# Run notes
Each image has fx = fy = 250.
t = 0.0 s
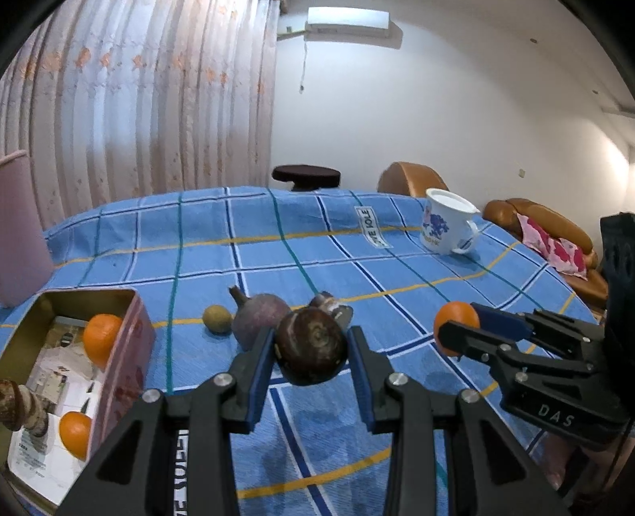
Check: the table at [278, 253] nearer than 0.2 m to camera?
no

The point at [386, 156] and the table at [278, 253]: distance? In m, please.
2.3 m

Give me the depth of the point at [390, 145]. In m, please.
2.2 m

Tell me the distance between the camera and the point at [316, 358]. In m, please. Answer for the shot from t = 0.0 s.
0.1 m

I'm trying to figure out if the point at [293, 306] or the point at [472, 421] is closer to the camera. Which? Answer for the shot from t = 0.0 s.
the point at [472, 421]

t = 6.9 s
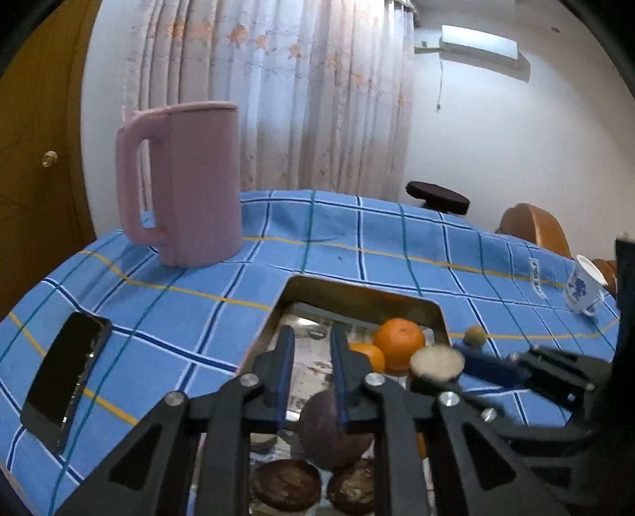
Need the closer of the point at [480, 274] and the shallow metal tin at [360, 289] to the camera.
the shallow metal tin at [360, 289]

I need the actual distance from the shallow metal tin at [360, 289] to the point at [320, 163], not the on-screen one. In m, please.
1.2 m

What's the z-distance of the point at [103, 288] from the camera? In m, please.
0.2 m

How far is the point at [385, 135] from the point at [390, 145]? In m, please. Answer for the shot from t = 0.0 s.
0.1 m

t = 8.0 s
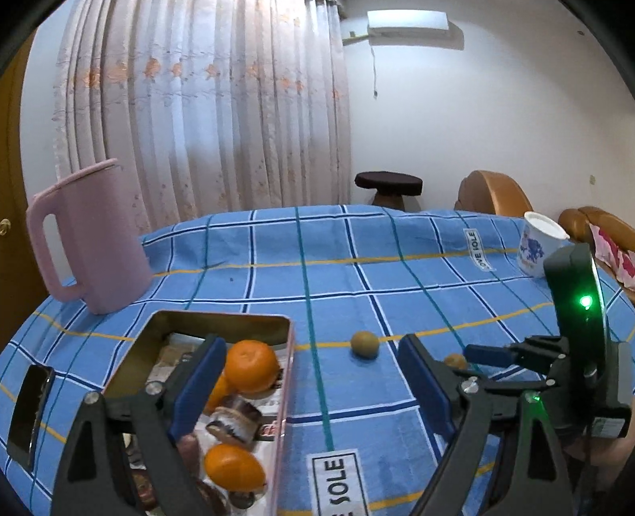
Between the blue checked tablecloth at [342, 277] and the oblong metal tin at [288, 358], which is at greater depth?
the blue checked tablecloth

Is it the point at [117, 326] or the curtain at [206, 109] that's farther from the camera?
the curtain at [206, 109]

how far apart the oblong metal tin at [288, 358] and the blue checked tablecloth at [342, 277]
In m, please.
0.2 m

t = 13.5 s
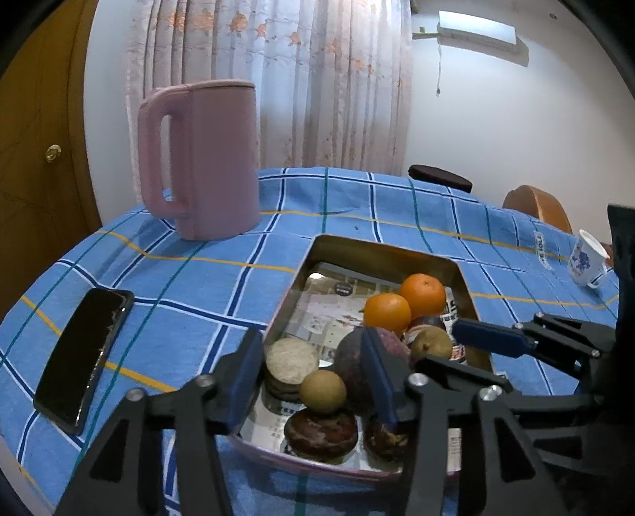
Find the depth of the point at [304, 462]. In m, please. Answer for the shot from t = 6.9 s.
0.1 m

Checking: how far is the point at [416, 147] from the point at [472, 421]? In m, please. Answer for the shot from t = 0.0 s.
2.6 m

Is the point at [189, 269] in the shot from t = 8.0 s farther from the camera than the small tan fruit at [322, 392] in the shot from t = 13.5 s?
yes

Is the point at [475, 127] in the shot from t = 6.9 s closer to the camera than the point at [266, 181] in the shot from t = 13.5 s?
no

